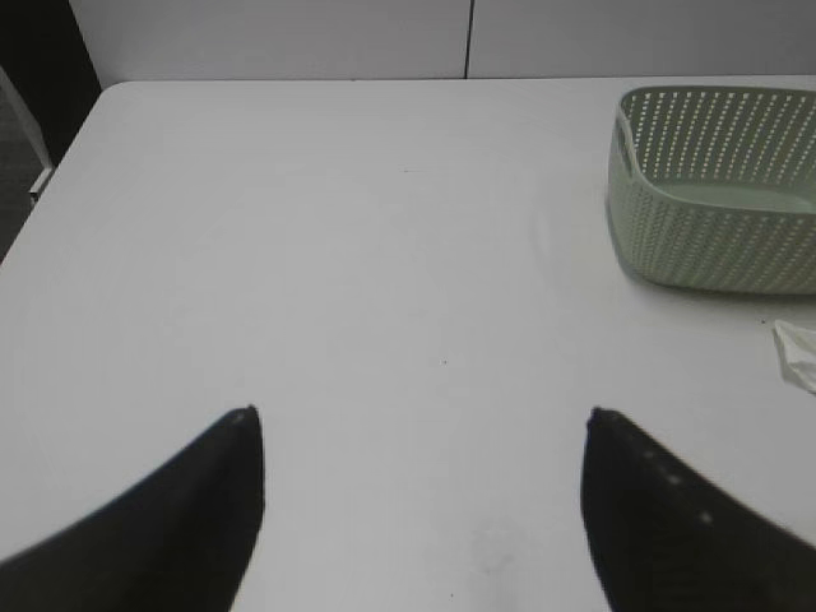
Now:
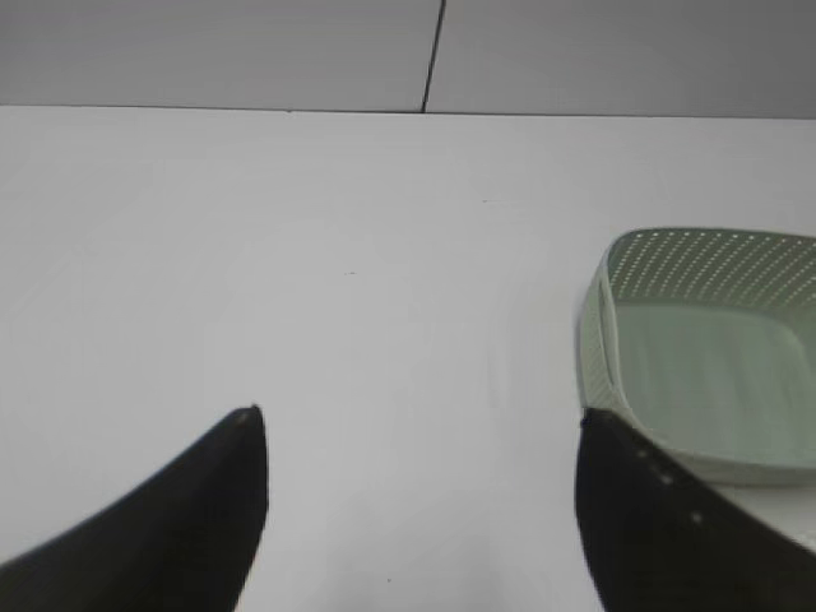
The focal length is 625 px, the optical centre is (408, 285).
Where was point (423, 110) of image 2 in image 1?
[466, 75]
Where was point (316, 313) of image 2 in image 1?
[375, 184]
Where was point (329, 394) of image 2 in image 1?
[385, 232]
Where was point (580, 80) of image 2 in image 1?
[596, 42]
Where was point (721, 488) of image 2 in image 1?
[751, 298]
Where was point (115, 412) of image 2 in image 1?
[208, 239]
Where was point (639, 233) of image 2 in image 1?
[647, 93]
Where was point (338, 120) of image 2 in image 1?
[394, 78]
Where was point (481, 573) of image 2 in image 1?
[522, 346]
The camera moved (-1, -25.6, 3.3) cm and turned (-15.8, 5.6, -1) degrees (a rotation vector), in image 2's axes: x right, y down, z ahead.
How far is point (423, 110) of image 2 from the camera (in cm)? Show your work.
Same point in image 1: (466, 75)
Lens distortion: small
Without the rotation = (466, 75) rotated by (15.8, -5.6, 1) degrees = (414, -140)
Parallax in y = -140 - 110 = -250 px
Pixels from centre = -140 - 285 = -425 px
Depth = (focal length * move down - pixels from centre * move ahead) / parallax = (625 * (-25.6) - (-425) * 3.3) / (-250) = (-16000 - (-1402.5)) / (-250) = -14597.5 / (-250) = 58.4 cm
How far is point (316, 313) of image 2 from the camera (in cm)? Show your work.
Same point in image 1: (375, 184)
Lens distortion: small
Without the rotation = (375, 184) rotated by (15.8, -5.6, 1) degrees = (311, -10)
Parallax in y = -10 - 313 = -323 px
Pixels from centre = -10 - 285 = -295 px
Depth = (focal length * move down - pixels from centre * move ahead) / parallax = (625 * (-25.6) - (-295) * 3.3) / (-323) = (-16000 - (-973.5)) / (-323) = -15026.5 / (-323) = 46.5 cm
